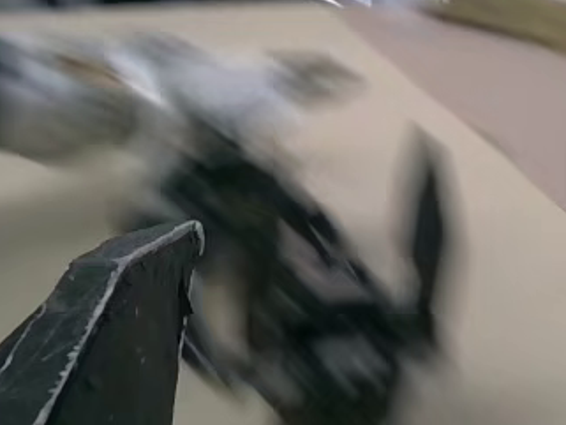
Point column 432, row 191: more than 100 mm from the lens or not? yes
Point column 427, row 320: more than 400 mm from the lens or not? no
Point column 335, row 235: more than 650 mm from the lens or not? no
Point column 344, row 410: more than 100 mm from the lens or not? yes
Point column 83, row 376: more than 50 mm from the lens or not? yes
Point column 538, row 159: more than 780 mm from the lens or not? no
